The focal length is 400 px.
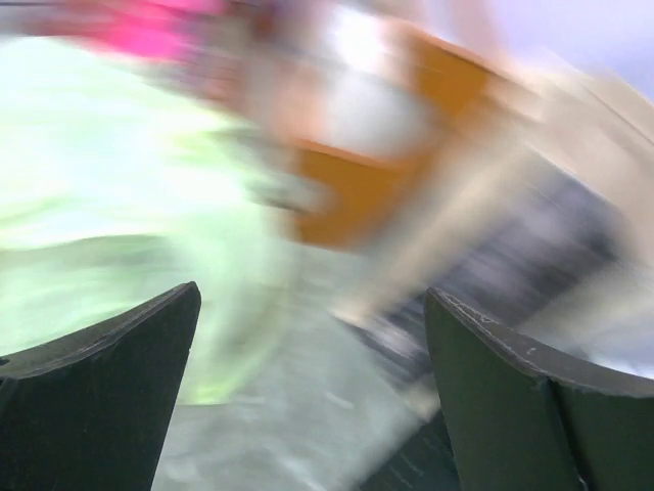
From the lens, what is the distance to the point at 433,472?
1.550 ft

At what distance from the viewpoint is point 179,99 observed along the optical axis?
1.308 ft

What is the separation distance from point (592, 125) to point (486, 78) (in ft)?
0.888

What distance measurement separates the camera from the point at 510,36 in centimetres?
59.6

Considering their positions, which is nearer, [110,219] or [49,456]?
[49,456]

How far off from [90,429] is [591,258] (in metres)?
0.337

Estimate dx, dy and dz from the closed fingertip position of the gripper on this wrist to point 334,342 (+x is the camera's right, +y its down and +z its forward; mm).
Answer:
(17, 98, 345)

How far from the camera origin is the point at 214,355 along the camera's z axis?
423 mm

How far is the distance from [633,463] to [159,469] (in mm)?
403

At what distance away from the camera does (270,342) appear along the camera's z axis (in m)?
0.459

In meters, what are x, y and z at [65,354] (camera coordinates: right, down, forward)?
(-0.054, 0.022, 0.082)

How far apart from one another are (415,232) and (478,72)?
169 millimetres

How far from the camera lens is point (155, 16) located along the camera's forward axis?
0.512 metres

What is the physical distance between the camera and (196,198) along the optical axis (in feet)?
1.301

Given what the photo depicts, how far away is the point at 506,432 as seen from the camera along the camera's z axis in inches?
3.21

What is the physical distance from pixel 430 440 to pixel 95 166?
1.573 feet

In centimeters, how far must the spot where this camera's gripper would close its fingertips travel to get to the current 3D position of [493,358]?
7.5

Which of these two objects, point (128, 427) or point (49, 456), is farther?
point (128, 427)

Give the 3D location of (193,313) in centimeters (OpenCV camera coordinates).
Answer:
(-4.8, 2.4, 14.6)

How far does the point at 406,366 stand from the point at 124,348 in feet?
1.450

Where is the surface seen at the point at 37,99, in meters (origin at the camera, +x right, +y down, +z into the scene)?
(-0.263, -0.135, 0.361)

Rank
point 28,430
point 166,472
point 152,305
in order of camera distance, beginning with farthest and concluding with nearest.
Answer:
point 166,472, point 152,305, point 28,430

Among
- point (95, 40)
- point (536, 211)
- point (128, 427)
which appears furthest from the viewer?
point (95, 40)

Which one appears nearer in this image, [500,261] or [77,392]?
[77,392]

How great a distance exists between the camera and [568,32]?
1.786 feet

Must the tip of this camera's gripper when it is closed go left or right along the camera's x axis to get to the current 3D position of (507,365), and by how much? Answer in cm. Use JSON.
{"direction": "right", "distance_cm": 4.3}

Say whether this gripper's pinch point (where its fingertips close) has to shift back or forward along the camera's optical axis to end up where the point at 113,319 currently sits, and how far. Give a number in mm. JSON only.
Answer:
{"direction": "back", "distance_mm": 42}
